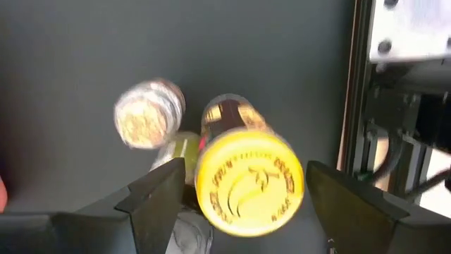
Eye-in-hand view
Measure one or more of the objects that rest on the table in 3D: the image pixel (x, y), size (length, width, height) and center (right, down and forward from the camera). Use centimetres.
1. clear plastic container: [148, 115]; [3.8, 3.8, 5.9]; [-4.9, -1.4, 16.6] cm

